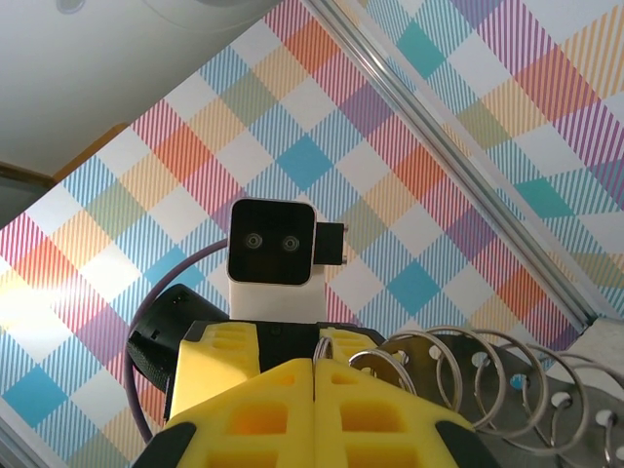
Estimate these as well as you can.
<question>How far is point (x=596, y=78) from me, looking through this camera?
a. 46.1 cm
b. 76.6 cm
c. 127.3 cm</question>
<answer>a. 46.1 cm</answer>
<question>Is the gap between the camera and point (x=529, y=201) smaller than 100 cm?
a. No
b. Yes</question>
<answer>b. Yes</answer>
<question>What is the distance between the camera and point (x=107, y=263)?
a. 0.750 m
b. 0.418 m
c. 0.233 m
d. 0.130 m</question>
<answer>a. 0.750 m</answer>
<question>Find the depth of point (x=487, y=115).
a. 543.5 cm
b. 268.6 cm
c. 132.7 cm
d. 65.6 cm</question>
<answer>d. 65.6 cm</answer>
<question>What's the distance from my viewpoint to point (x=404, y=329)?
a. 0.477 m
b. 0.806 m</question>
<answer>b. 0.806 m</answer>
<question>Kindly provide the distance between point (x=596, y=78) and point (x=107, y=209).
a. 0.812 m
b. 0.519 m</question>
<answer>a. 0.812 m</answer>
